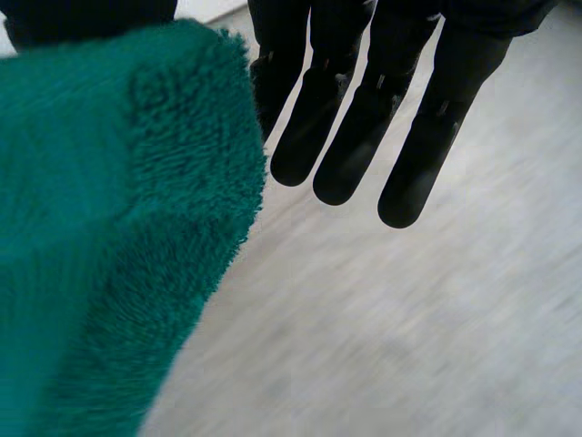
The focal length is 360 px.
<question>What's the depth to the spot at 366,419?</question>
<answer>49.8 centimeters</answer>
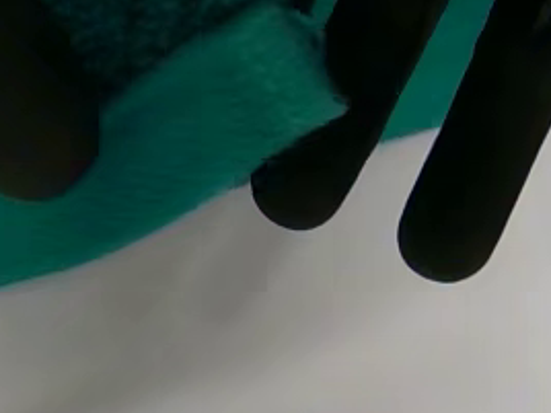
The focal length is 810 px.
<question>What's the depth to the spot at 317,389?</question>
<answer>20.5 centimeters</answer>
